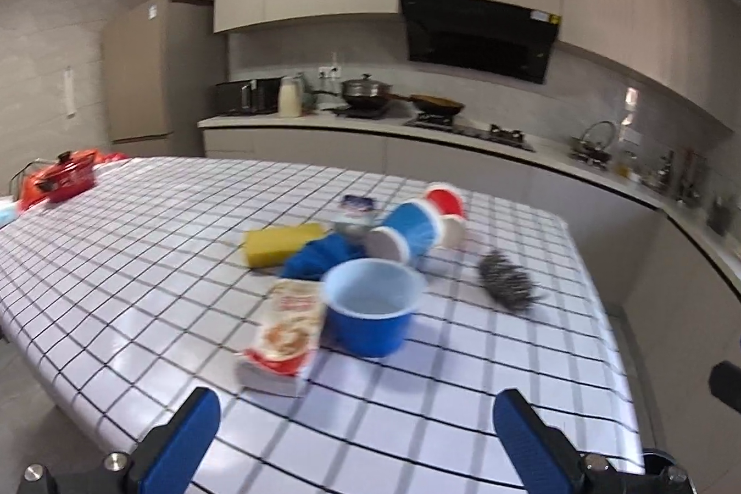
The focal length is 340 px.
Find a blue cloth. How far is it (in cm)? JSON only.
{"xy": [322, 259], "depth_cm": 33.3}
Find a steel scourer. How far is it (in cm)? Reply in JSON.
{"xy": [506, 281], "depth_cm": 32.6}
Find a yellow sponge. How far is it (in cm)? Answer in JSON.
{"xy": [281, 245], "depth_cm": 37.6}
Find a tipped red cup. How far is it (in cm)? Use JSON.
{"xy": [446, 210], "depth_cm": 41.5}
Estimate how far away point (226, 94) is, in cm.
181.3
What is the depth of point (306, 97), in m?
1.850
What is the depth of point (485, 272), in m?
0.349
